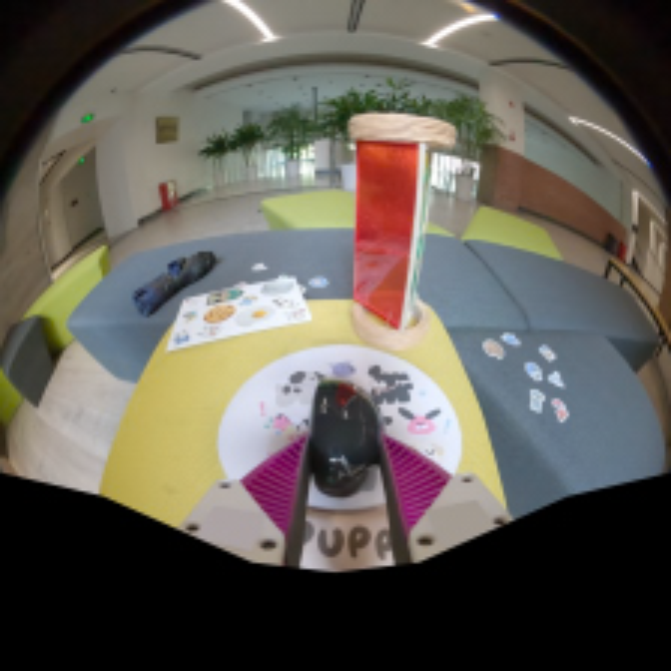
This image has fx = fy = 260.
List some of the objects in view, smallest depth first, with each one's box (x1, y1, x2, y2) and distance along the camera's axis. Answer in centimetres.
- small sticker: [530, 389, 545, 413], 28.1 cm
- small sticker: [524, 362, 542, 380], 32.1 cm
- small sticker: [482, 338, 506, 359], 36.7 cm
- white sticker sheet: [168, 276, 312, 350], 37.3 cm
- red fire extinguisher box: [159, 180, 177, 210], 348.5 cm
- green potted plant: [267, 105, 315, 180], 413.1 cm
- green potted plant: [231, 123, 267, 180], 419.5 cm
- green potted plant: [198, 132, 231, 186], 422.1 cm

